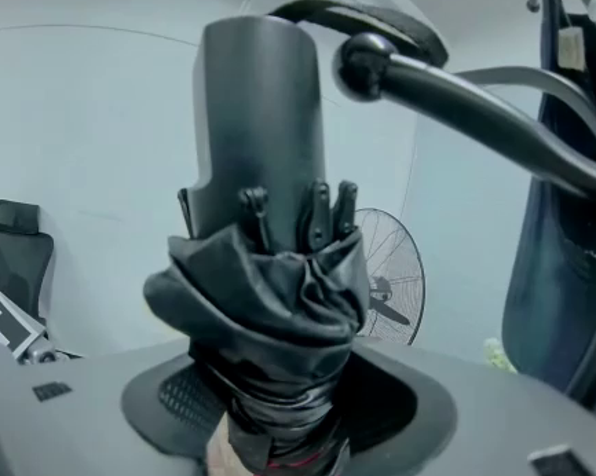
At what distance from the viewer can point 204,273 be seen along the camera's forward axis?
0.210 ft

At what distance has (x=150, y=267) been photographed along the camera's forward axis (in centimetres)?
101.0

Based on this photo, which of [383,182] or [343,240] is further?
[383,182]

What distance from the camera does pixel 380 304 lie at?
80.1 centimetres

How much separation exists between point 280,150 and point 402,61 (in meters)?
0.047

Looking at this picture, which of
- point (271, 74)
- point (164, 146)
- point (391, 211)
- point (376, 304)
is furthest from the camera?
point (391, 211)

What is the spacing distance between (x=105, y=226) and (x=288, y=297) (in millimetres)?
1318

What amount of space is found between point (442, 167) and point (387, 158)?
1.594ft

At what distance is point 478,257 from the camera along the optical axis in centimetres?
90.0

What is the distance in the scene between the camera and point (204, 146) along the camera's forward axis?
2.67 inches

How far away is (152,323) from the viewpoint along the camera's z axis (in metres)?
1.051

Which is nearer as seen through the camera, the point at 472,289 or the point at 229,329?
the point at 229,329

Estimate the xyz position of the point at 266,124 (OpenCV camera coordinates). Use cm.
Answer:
(-1.1, -4.0, 6.6)

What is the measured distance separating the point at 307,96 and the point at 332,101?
5.185 feet

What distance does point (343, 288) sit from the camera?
0.235 feet

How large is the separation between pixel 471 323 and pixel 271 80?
1306mm

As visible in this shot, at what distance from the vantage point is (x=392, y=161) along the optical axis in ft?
4.886

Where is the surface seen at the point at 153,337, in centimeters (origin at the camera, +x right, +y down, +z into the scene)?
(-89.1, 63.6, 106.4)

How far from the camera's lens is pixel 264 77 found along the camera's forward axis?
62 millimetres

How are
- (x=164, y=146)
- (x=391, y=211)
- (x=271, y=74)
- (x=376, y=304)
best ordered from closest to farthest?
(x=271, y=74) → (x=376, y=304) → (x=164, y=146) → (x=391, y=211)

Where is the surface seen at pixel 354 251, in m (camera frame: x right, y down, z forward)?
(0.021, 0.005, 0.077)

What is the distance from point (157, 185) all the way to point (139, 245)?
35.0 centimetres

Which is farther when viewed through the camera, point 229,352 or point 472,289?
point 472,289
